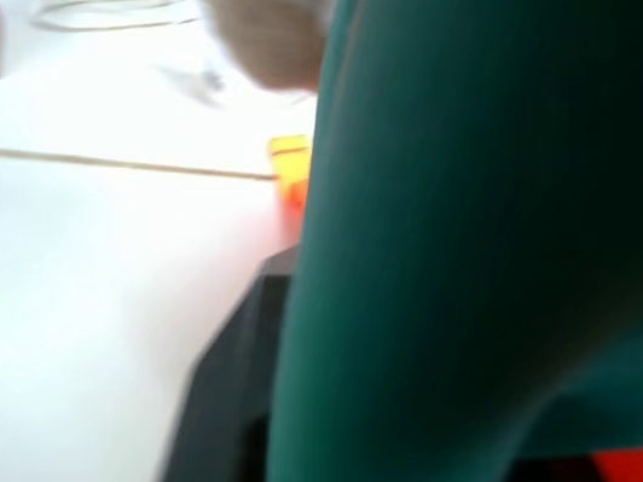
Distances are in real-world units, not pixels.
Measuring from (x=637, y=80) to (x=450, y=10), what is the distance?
2.0 centimetres

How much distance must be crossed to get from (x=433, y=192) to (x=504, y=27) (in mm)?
18

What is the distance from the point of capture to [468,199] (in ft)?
0.159

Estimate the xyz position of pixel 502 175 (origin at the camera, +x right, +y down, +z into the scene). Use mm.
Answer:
(18, -7, 48)

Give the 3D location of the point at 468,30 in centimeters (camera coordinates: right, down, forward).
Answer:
(1.4, -2.1, 4.6)

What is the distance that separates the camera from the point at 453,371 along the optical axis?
0.053 meters

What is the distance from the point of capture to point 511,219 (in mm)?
49

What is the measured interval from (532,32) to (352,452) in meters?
0.050

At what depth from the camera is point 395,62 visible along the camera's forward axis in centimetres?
4.3

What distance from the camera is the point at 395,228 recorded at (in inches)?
1.97

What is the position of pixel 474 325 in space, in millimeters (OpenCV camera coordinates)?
(16, 9, 51)

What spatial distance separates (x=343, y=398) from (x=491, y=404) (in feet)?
0.056

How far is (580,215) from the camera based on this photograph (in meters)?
0.049

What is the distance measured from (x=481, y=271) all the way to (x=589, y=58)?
0.023m

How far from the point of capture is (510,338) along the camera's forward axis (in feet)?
0.171

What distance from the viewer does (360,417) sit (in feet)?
0.182

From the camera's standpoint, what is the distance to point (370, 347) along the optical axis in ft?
0.174

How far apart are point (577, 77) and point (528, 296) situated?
0.023 metres
